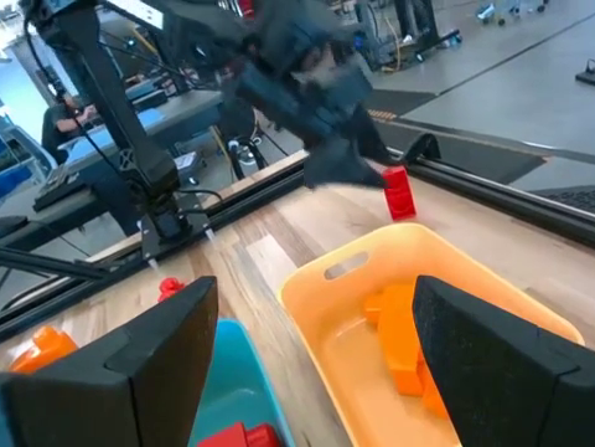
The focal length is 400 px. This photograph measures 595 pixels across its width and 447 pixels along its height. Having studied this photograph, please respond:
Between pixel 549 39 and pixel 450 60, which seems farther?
pixel 450 60

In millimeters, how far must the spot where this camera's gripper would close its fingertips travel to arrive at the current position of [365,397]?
248

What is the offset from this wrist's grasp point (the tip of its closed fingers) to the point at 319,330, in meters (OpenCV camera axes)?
(0.014, 0.082, 0.266)

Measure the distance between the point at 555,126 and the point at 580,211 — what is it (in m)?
2.307

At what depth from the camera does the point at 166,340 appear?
0.069 m

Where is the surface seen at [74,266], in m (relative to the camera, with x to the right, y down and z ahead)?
(-0.367, 0.070, 0.639)

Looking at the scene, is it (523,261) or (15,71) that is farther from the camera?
(15,71)

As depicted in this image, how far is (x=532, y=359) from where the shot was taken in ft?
0.209

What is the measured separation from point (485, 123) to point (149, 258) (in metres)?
2.570

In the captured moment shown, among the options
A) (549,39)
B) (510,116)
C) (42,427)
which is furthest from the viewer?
(549,39)

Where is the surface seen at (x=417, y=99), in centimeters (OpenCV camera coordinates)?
(101.8, -105.7, 346.9)

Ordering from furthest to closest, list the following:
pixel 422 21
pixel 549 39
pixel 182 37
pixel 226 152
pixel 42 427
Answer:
1. pixel 422 21
2. pixel 549 39
3. pixel 226 152
4. pixel 182 37
5. pixel 42 427

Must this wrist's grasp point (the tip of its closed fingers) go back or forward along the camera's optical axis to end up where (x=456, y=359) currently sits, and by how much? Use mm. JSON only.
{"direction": "back", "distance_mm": 25}

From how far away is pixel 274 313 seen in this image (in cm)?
45.4

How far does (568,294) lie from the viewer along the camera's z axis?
342mm

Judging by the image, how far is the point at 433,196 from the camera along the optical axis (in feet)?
1.779

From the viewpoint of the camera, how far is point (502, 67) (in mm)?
3395

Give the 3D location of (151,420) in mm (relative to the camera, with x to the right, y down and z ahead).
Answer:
(-24, 32, 64)

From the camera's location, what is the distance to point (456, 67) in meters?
3.845

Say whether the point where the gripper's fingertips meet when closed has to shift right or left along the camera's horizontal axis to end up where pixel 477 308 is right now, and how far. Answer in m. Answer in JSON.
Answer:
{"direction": "right", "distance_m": 0.032}

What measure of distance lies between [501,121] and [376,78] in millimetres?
2217

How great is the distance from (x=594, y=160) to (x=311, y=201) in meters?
1.869

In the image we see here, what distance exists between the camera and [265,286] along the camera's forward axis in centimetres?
50.7

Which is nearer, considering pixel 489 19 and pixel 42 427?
pixel 42 427

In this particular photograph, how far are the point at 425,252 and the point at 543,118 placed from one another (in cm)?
255.9

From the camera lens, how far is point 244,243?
617 mm

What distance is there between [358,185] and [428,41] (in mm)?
4790
